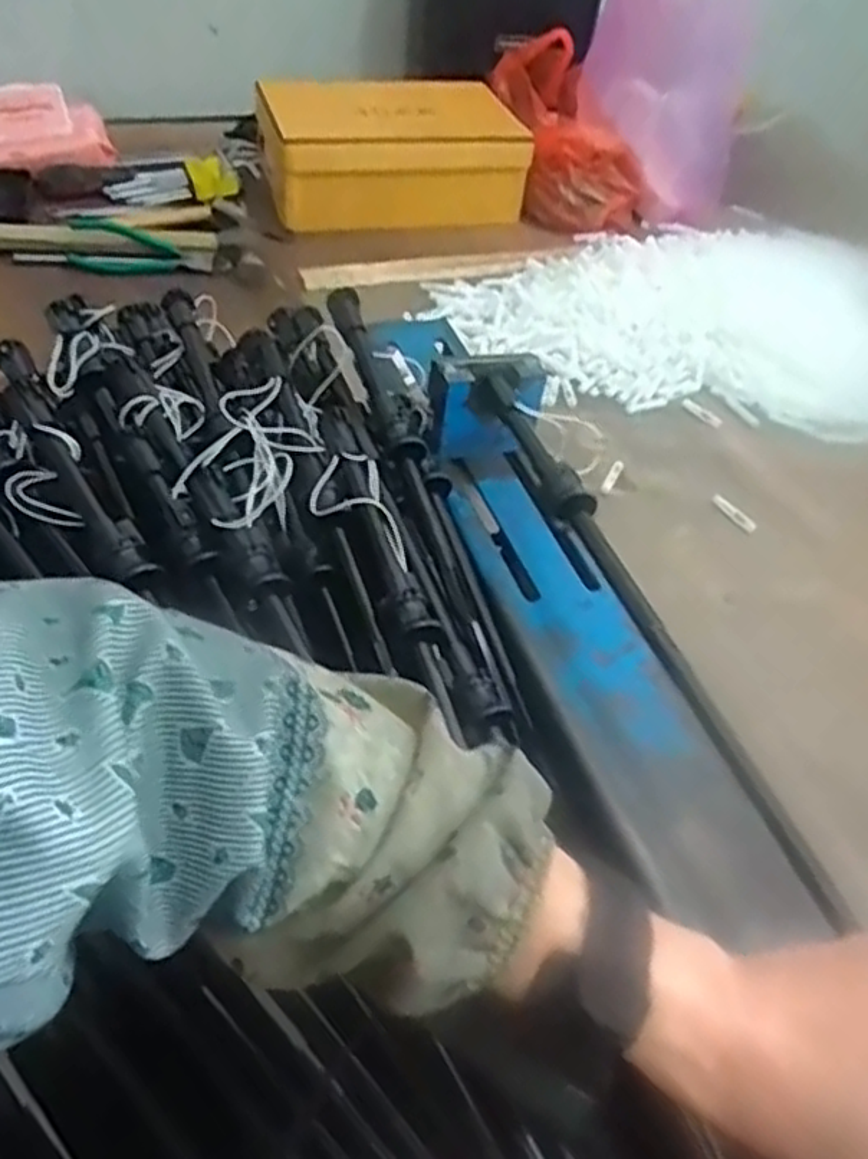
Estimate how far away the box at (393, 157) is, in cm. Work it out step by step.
Edge pixels: (263, 153), (533, 153)
Actual size: about 30.9 cm
Size in the image = 533 - 263 = 270 px
Focal length: about 900 px
Distance from the camera = focal length * actual size / size in the image = 900 * 30.9 / 270 = 103.0 cm
